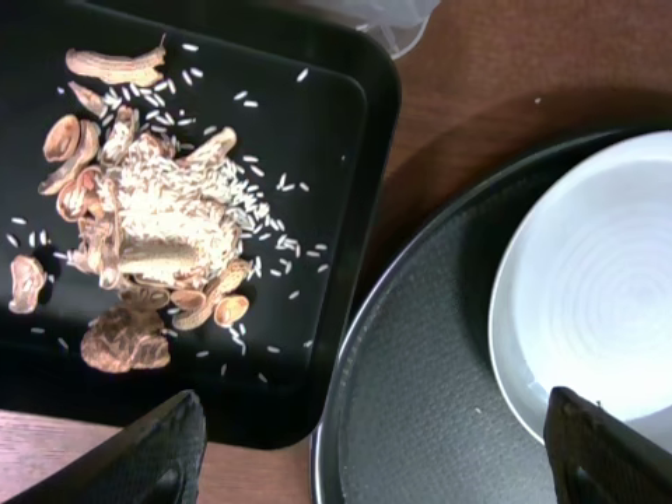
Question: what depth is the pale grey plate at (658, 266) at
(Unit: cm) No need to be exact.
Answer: about 24 centimeters

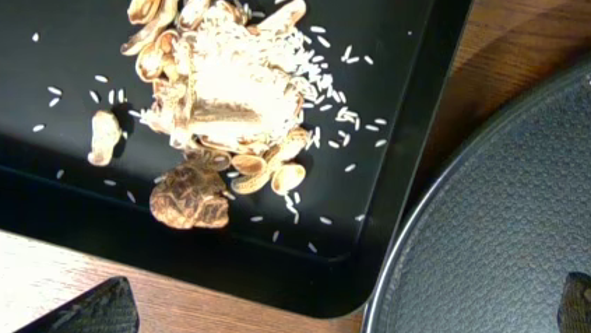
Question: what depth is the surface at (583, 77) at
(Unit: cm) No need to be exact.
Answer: about 21 centimeters

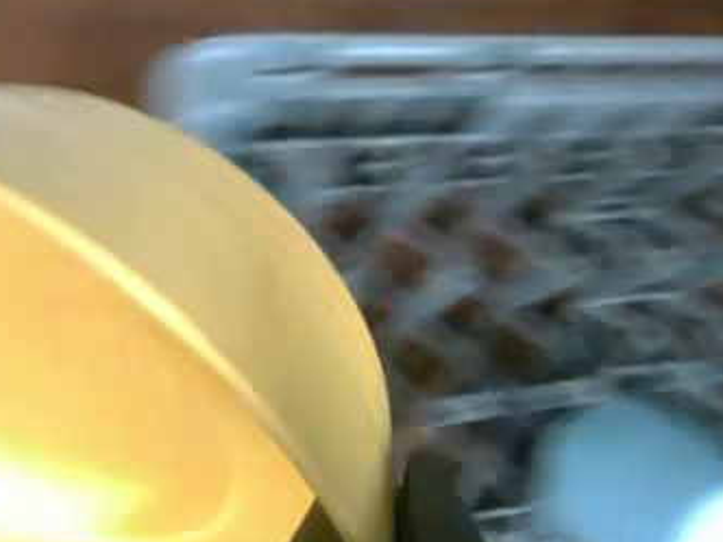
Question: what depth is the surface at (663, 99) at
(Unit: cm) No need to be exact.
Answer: about 39 centimeters

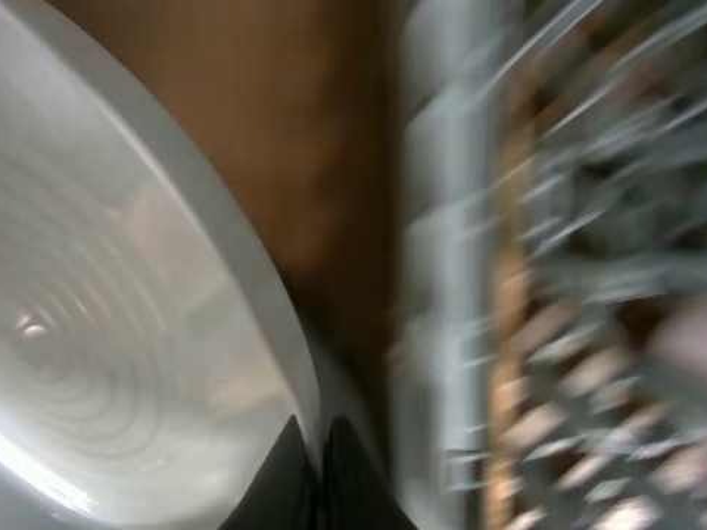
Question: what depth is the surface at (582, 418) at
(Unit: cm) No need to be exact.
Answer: about 26 centimeters

